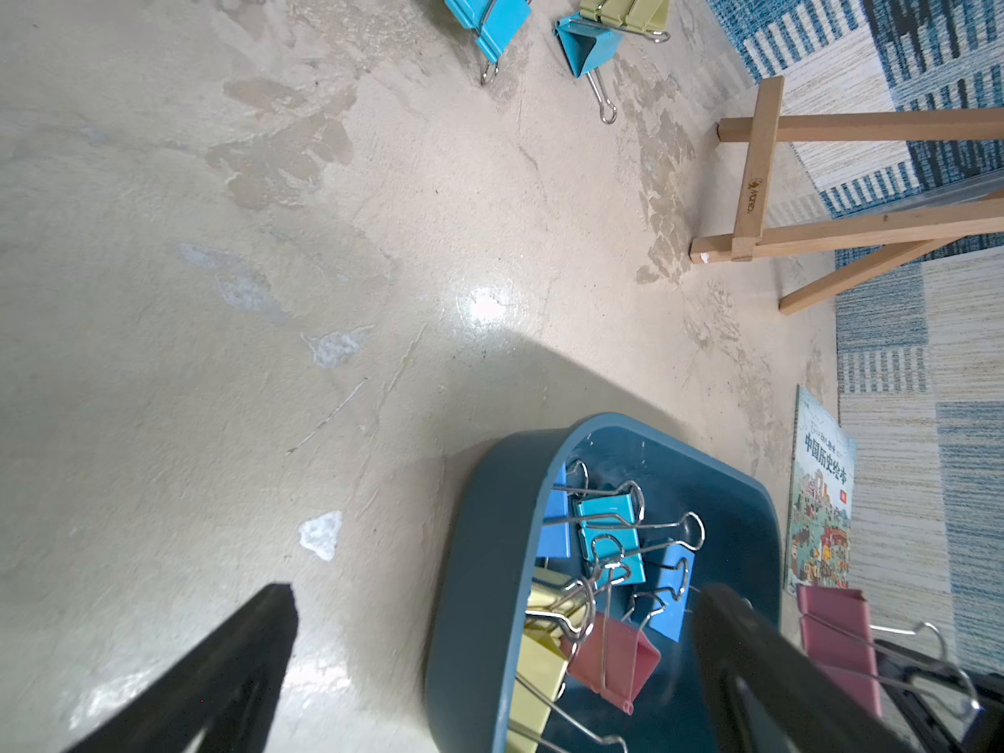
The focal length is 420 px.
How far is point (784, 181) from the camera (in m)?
0.562
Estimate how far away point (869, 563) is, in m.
0.605
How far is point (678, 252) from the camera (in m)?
0.358
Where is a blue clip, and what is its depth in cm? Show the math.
Position in the image: (588, 42)
Endpoints: (563, 50), (612, 30)
Span in the image = √((612 − 563)² + (50 − 30)²) = 53 px
True span ≈ 3.4 cm
Depth = focal length × true span / span in the image = 420 × 3.4 / 53 = 26.9 cm
